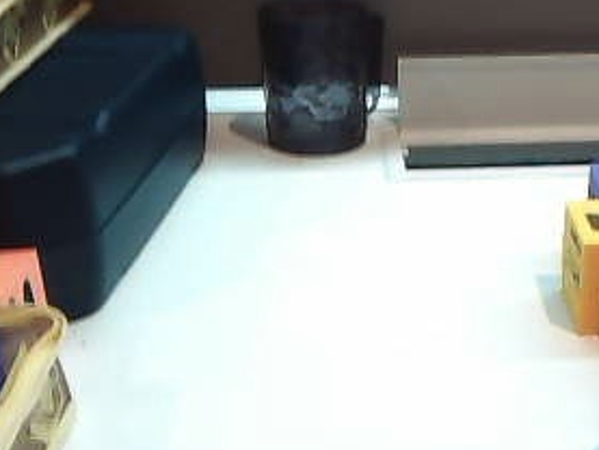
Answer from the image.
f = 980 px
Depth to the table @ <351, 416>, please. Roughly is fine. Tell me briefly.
Roughly 417 mm.

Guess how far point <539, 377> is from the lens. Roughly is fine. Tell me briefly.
Depth: 433 mm.

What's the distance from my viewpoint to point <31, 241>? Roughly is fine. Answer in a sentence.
The depth is 475 mm.

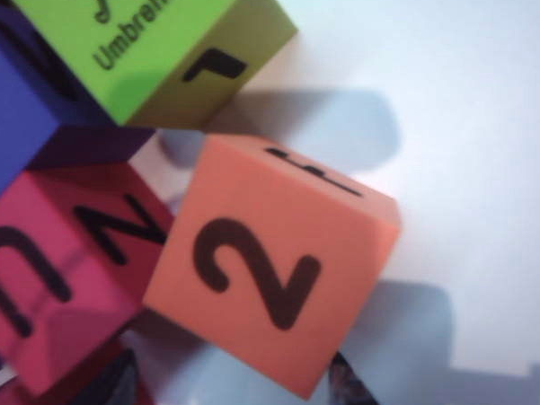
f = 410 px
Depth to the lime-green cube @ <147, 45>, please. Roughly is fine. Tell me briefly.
Roughly 99 mm.

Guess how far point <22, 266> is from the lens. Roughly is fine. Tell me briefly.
Depth: 119 mm.

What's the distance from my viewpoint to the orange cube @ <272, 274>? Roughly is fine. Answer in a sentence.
The depth is 97 mm.

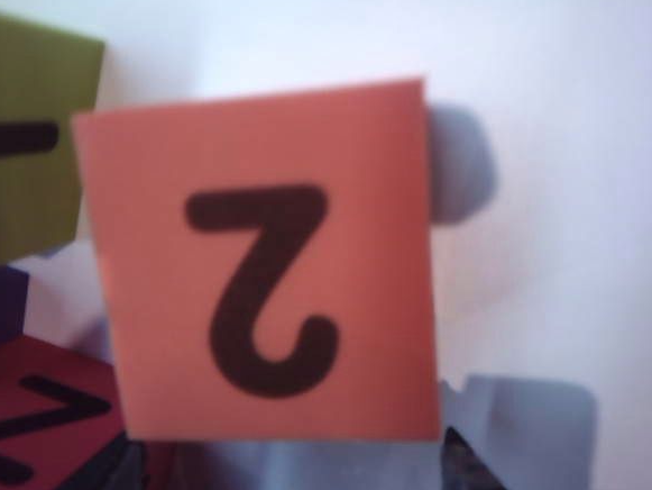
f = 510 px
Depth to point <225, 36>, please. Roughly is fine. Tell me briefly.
Roughly 117 mm.

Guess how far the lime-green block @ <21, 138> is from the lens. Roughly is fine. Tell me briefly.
Depth: 105 mm.

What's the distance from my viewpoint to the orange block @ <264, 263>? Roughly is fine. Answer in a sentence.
The depth is 72 mm.

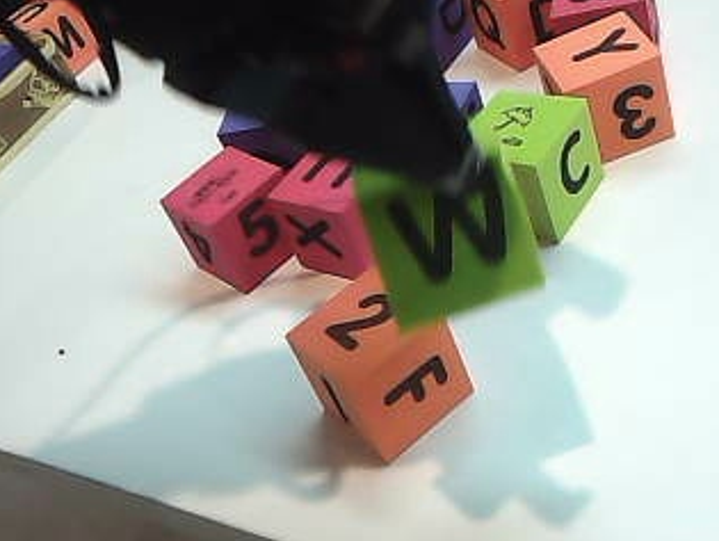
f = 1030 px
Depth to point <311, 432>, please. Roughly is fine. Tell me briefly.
Roughly 465 mm.

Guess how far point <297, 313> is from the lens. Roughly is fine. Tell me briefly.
Depth: 528 mm.

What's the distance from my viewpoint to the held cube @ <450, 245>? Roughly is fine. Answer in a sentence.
The depth is 338 mm.

